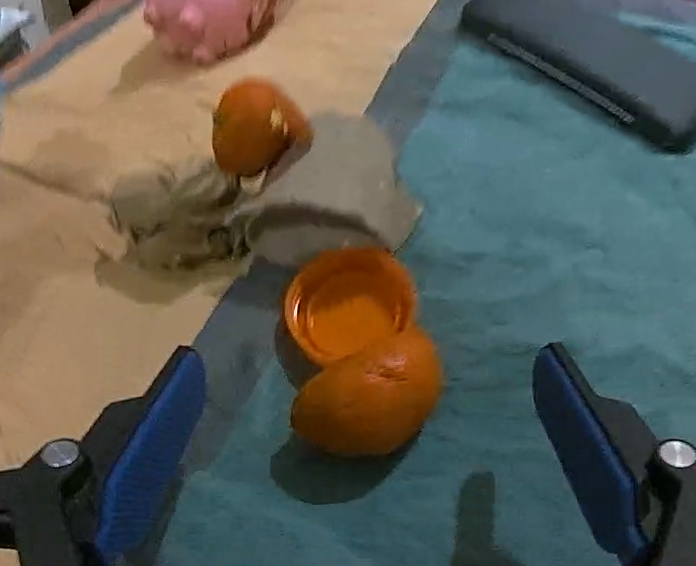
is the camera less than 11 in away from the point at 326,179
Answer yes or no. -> Yes
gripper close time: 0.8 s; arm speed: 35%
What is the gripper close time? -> 0.8 s
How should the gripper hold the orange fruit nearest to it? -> Gently, around its sides
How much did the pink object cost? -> I can't tell its price from the photo.
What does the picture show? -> A gripper with blue pads is over a striped cloth holding orange fruit, a round orange cap, a crumpled greyish item, a pink object and a flat black item.
